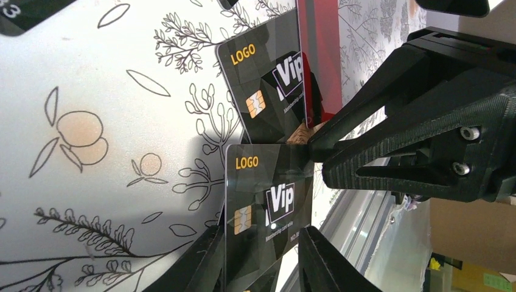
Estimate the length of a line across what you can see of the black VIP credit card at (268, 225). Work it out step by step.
Real size ≈ 5.9 cm
Edges: (267, 270), (270, 144)
Apparent size = √((270 − 267)² + (270 − 144)²) = 126 px
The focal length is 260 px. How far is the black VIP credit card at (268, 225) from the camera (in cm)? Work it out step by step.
Depth = focal length × real size ÷ apparent size = 260 × 5.9 ÷ 126 = 12.2 cm
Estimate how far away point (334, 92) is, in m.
0.177
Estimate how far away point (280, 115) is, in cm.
12.6
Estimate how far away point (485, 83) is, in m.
0.106
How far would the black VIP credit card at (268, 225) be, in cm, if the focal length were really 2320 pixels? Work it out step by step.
Depth = focal length × real size ÷ apparent size = 2320 × 5.9 ÷ 126 = 108.6 cm
